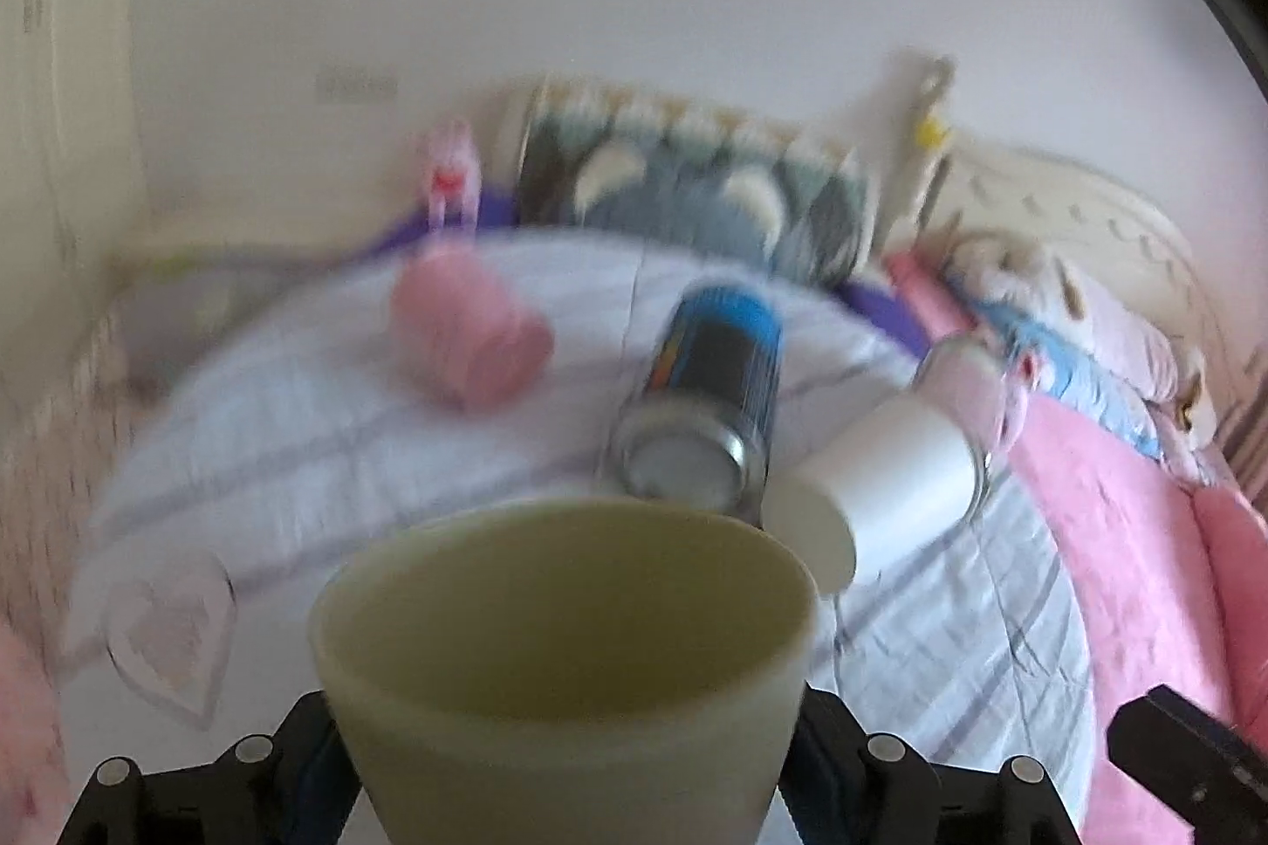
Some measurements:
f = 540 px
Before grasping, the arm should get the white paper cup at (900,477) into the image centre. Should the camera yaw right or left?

right

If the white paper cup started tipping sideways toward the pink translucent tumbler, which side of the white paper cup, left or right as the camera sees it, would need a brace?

left

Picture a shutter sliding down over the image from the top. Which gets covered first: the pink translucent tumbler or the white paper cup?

the pink translucent tumbler

